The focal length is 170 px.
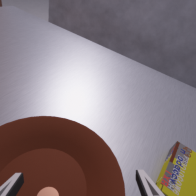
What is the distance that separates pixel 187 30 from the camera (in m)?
0.47

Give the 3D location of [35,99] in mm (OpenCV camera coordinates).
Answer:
(-90, 2, 242)

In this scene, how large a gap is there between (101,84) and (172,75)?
1.147ft

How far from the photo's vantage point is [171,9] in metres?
0.46

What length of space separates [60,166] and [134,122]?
0.407 ft

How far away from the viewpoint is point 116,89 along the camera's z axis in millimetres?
303

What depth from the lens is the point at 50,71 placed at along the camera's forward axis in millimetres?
300

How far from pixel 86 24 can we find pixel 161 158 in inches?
21.48

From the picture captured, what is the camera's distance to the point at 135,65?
392 mm

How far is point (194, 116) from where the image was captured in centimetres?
29.0

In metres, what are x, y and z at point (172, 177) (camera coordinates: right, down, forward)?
(0.077, 0.081, 0.170)

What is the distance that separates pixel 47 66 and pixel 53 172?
20.1cm

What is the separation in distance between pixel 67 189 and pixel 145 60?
0.50 m

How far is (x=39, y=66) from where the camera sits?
306mm

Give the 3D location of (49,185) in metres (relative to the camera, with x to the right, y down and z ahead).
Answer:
(-0.045, 0.082, 0.157)

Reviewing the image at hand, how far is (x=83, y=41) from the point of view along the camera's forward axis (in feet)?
1.41

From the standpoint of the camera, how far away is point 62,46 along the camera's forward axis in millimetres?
384

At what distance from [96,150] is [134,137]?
6.7cm
